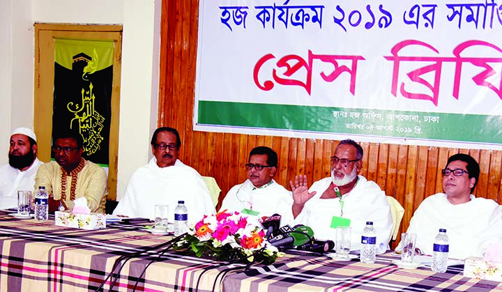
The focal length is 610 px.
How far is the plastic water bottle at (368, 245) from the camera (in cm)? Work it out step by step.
Endpoints: (370, 221), (367, 263)
Actual size ~ 21.9 cm
Size in pixels = sqrt((370 - 367)**2 + (263 - 221)**2) = 42 px
Distance from the camera = focal length * actual size / size in pixels = 610 * 21.9 / 42 = 318.1 cm
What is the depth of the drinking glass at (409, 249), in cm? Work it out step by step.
Endpoints: (408, 232), (407, 262)
Actual size ~ 15.2 cm
Size in pixels = sqrt((408 - 407)**2 + (262 - 232)**2) = 30 px
Distance from the camera = focal length * actual size / size in pixels = 610 * 15.2 / 30 = 309.1 cm
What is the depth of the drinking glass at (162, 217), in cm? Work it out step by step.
Endpoints: (161, 204), (160, 233)
Actual size ~ 17.6 cm
Size in pixels = sqrt((161 - 160)**2 + (233 - 204)**2) = 29 px
Distance from the camera = focal length * actual size / size in pixels = 610 * 17.6 / 29 = 370.2 cm
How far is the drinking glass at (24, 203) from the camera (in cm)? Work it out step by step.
Endpoints: (25, 190), (24, 216)
Actual size ~ 17.6 cm
Size in pixels = sqrt((25 - 24)**2 + (216 - 190)**2) = 26 px
Distance from the camera = focal length * actual size / size in pixels = 610 * 17.6 / 26 = 412.9 cm
